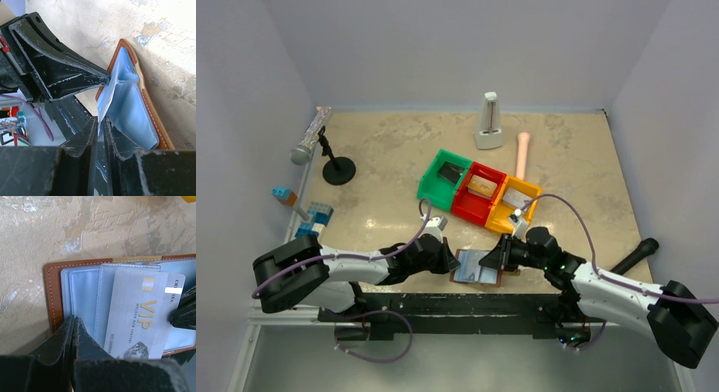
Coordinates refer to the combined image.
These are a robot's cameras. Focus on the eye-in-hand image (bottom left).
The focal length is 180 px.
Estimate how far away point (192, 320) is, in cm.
13.6
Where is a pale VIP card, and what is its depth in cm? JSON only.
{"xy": [136, 317], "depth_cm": 14.8}
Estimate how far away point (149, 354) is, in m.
0.159
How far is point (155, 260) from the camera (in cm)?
14.9
